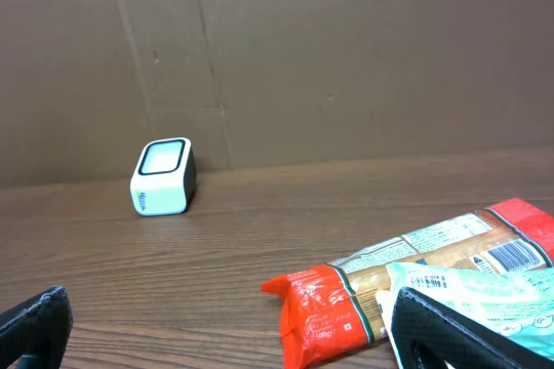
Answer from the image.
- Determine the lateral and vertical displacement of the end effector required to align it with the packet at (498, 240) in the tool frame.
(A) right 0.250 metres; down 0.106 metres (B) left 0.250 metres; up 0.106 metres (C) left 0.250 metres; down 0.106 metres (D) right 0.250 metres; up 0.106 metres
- A
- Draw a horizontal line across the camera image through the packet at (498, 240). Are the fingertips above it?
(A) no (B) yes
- A
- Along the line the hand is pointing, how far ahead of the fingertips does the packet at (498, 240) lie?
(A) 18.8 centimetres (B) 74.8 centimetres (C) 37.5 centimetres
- A
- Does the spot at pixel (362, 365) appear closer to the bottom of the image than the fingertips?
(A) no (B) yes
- B
